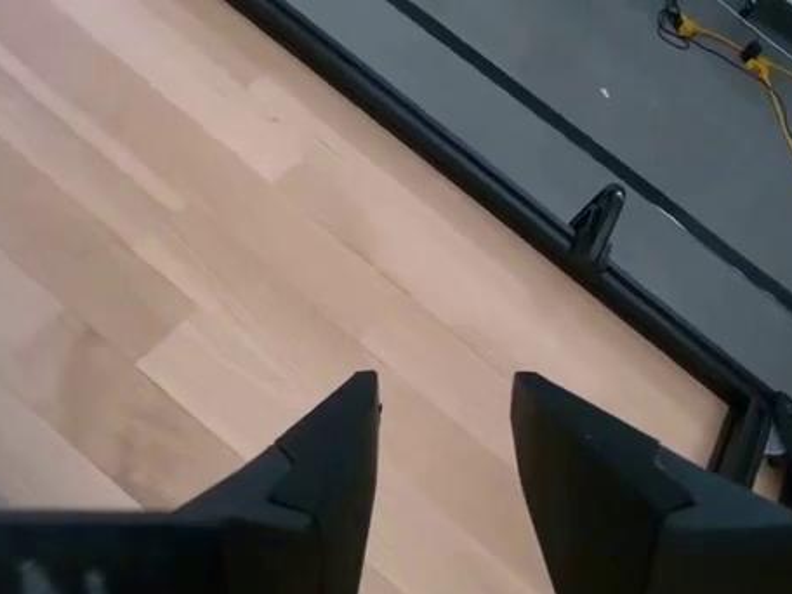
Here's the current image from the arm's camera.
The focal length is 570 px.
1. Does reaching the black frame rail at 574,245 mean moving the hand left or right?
Right
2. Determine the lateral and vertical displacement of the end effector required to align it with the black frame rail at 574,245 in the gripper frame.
Right 117 mm and down 44 mm
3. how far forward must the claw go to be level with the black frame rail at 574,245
311 mm
